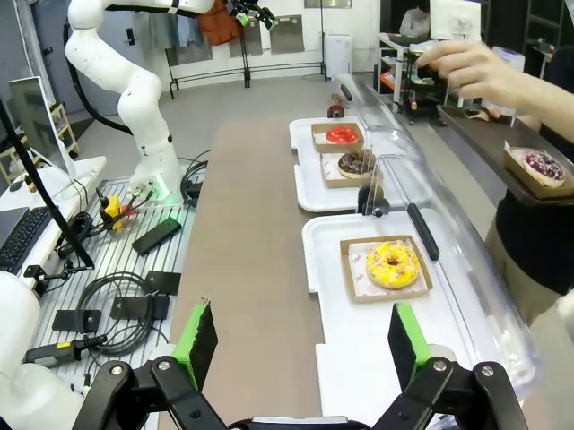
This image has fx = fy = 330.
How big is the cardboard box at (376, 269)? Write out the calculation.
Actual size: about 14.9 cm
Opposite edges: (343, 272), (425, 265)
Size in the image = sqrt((425 - 343)^2 + (272 - 265)^2) = 82 px
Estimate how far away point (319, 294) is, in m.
0.53
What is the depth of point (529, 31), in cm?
255.7
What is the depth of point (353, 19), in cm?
370.9
